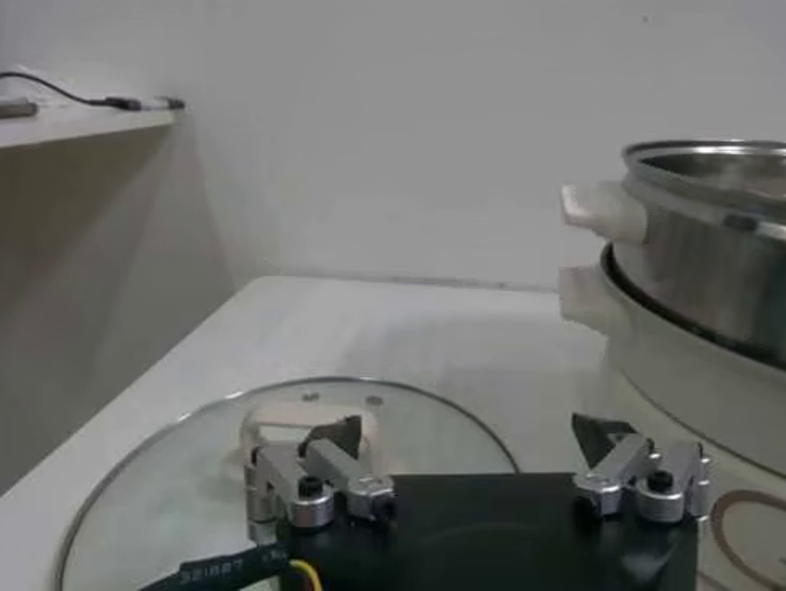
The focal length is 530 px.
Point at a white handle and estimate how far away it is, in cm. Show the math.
Pixel: (602, 209)
Opposite edges: (562, 212), (645, 212)
Apparent size = 645 − 562 = 83 px
Physical size ≈ 4.5 cm
Depth = focal length × physical size / apparent size = 530 × 4.5 / 83 = 28.7 cm
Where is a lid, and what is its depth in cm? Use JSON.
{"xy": [159, 517], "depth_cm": 33.0}
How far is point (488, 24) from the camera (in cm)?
58.2
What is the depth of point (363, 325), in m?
0.586
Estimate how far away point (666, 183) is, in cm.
26.5
